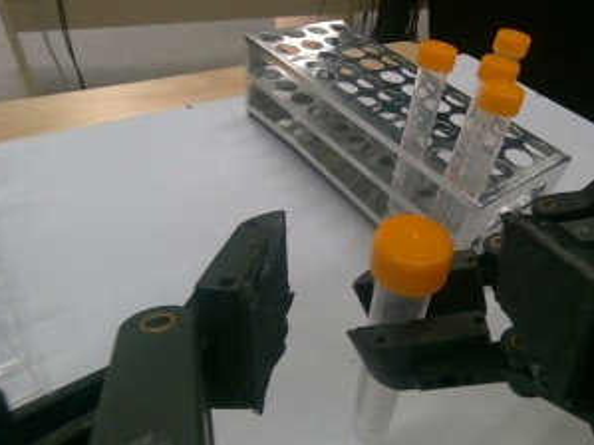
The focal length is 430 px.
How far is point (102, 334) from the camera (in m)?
0.220
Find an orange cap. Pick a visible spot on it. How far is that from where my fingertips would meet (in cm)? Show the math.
Where the fingertips would meet: pixel (387, 246), depth ≈ 11.2 cm
Orange cap: pixel (412, 253), depth ≈ 10.7 cm
Ahead = object depth − fingertip depth = 10.7 − 11.2 = -0.5 cm
Right of the fingertips ≈ 0.6 cm
Down from the fingertips ≈ 0.2 cm
Distance = √(ahead² + right² + down²) = √((-0.5)² + 0.6² + 0.2²) = 0.8 cm
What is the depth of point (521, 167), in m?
0.260
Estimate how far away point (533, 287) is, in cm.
8.5
